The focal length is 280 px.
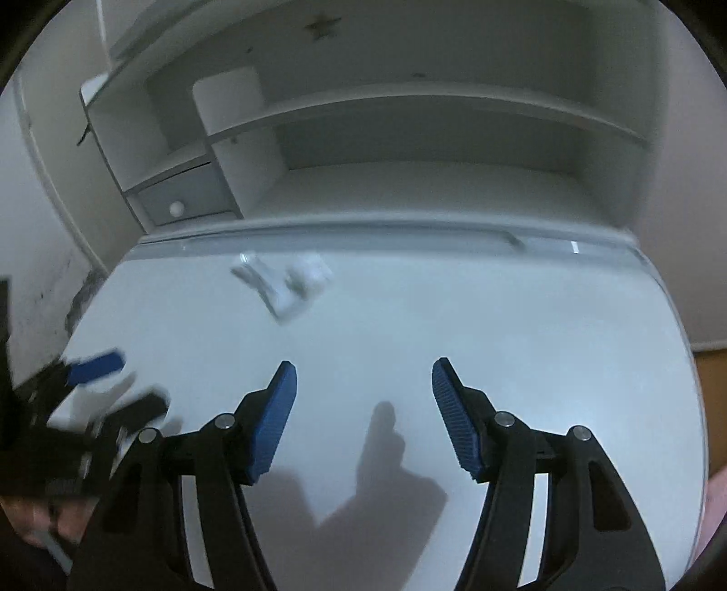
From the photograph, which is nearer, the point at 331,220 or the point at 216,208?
the point at 331,220

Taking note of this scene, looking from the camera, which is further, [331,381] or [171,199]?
[171,199]

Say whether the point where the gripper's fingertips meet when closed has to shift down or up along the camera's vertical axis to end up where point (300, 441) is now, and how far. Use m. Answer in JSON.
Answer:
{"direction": "down", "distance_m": 0.050}

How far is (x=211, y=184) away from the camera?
0.31 metres

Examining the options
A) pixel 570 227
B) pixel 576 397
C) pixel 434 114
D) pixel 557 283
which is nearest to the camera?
pixel 576 397

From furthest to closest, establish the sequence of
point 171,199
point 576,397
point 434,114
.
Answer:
1. point 171,199
2. point 434,114
3. point 576,397

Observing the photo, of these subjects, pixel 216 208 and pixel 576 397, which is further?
pixel 216 208

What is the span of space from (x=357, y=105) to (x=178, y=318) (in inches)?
10.41

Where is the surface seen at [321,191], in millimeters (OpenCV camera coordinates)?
(-57, -139, 344)

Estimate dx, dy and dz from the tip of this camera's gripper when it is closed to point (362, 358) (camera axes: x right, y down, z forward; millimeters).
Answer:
(-2, 4, 53)

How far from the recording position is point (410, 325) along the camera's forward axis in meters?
0.19

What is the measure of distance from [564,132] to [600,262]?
0.712ft

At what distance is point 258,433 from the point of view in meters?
0.07

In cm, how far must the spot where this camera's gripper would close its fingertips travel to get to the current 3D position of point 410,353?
5.8

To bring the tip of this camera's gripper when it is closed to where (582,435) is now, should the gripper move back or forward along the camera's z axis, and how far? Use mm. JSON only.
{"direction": "back", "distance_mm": 70}

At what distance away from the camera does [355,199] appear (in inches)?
12.38

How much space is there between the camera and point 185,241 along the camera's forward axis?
1.108ft

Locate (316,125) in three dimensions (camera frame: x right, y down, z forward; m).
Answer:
(-0.071, -0.253, 0.350)

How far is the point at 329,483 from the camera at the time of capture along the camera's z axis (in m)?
0.13

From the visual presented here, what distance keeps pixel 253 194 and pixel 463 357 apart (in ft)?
1.09

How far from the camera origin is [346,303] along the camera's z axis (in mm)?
215

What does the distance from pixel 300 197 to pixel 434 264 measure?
0.21 m

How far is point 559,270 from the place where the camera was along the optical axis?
0.657 ft

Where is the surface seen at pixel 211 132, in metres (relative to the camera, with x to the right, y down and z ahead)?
(-0.176, -0.190, 0.245)

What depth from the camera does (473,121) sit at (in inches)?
11.80

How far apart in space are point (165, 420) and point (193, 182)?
12.04 inches

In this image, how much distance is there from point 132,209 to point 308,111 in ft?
1.28
